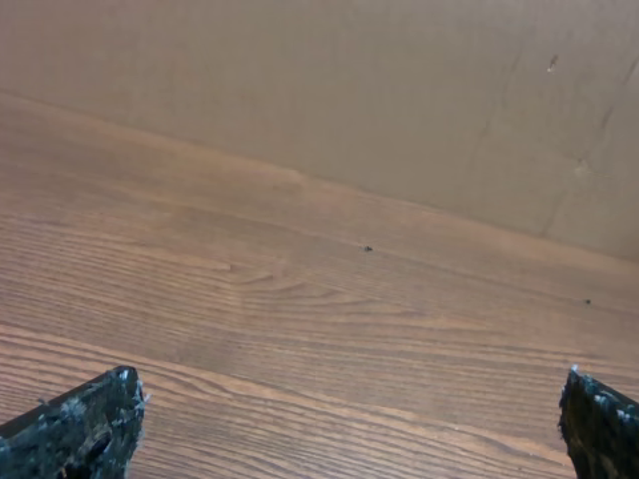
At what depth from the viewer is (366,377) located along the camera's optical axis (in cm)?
31.5

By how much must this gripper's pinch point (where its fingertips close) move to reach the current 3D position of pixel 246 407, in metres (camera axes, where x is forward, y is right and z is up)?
(0.181, -0.053, -0.072)

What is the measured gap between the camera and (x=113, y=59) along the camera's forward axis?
58.9 cm

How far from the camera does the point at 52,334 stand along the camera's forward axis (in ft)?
0.975

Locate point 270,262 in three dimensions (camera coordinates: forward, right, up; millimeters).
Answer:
(412, -44, -22)

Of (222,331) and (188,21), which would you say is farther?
(188,21)

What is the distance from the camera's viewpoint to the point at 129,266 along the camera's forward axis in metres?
0.368

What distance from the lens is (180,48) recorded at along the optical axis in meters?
0.571

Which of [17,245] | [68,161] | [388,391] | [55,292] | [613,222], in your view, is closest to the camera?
[388,391]

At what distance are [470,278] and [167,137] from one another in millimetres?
439

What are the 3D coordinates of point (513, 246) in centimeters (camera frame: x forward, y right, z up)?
(54.8, 25.5, -1.0)

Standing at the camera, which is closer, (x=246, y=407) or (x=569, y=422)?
(x=569, y=422)

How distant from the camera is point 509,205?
0.609 meters

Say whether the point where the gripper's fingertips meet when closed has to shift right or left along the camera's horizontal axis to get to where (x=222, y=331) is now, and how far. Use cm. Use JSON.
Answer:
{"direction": "left", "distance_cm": 7.8}

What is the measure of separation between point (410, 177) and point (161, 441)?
1.533 feet

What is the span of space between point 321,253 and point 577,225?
1.367 ft

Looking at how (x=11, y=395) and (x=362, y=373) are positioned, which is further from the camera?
(x=362, y=373)

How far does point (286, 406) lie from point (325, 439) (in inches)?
1.29

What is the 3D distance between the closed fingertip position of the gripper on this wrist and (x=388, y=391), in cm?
22.9

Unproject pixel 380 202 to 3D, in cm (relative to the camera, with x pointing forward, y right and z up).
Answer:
(57.4, 8.2, 4.9)

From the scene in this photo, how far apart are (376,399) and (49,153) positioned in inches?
17.48

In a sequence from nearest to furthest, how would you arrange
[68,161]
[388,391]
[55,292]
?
[388,391], [55,292], [68,161]

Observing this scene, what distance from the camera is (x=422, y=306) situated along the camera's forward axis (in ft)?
1.309

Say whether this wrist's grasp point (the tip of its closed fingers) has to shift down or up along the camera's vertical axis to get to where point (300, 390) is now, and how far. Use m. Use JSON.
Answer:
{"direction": "down", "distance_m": 0.068}

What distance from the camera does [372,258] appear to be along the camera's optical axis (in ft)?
1.482

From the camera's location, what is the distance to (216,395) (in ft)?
0.916

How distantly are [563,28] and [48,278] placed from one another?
0.593m
